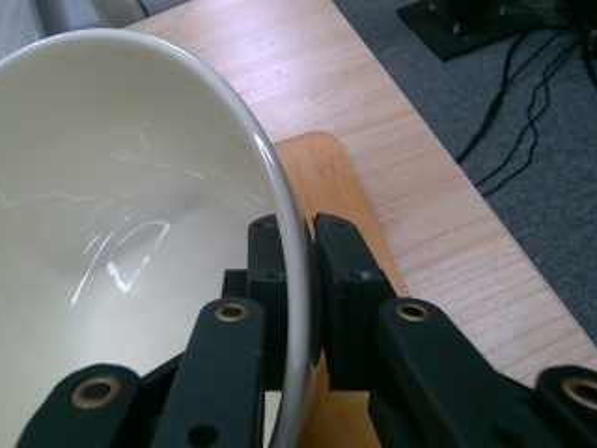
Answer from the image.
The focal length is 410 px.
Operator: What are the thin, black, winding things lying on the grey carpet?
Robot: Black cables.
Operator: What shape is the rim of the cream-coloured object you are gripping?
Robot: Its rim is round.
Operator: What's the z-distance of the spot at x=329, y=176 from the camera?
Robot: 18.6 cm
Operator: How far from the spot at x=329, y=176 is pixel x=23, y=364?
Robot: 15.3 cm
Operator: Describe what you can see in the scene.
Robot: My black gripper is closed around the rim of a shiny cream-coloured bowl. Beneath it is a wooden board with a rounded corner, resting on a light wood table. Beyond the table edge there is a dark grey carpeted floor with black cables and a black metal base.
